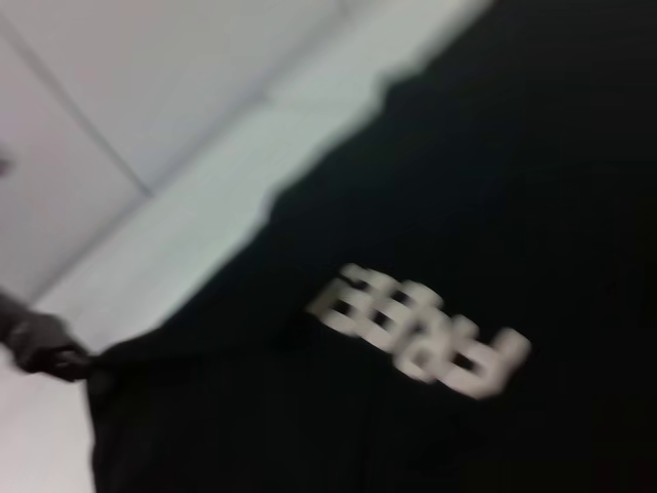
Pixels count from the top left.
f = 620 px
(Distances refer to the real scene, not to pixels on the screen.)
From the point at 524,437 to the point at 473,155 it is 252 millimeters.
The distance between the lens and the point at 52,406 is 568 millimeters.
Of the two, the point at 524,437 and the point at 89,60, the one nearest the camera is the point at 524,437.
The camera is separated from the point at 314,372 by 414 millimeters.
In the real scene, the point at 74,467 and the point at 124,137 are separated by 449 millimeters, point to point.
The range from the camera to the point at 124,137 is 805 millimeters.
